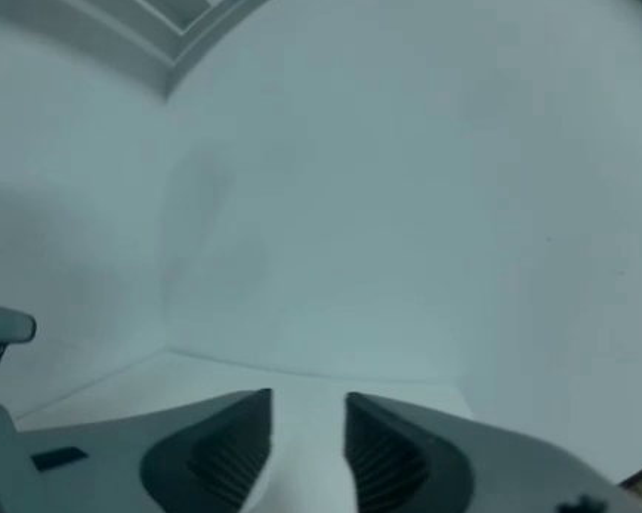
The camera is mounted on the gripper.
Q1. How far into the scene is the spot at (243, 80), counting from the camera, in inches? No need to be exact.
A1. 20

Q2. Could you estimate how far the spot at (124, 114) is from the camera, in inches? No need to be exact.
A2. 18

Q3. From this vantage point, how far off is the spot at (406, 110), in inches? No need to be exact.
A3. 16

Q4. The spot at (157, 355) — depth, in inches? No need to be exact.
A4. 21

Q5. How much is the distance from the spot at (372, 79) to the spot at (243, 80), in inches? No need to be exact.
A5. 13

